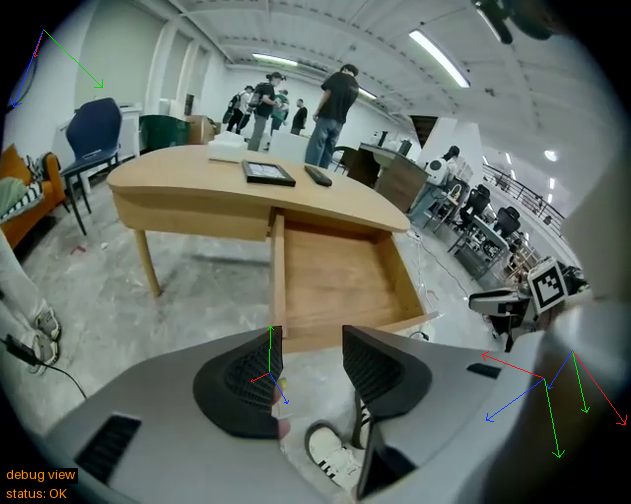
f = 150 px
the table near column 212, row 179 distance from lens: 24.7 centimetres
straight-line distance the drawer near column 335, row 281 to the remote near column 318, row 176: 30.0 centimetres
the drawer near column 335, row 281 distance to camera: 33.5 centimetres
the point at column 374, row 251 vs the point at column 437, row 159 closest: The point at column 374, row 251
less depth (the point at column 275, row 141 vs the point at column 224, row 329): The point at column 224, row 329
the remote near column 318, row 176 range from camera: 40.7 centimetres
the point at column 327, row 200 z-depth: 33.3 centimetres
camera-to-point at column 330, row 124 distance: 149.8 centimetres
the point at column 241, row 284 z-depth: 58.3 centimetres
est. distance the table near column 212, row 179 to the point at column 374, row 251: 46.0 centimetres
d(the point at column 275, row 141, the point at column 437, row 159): 354.5 centimetres
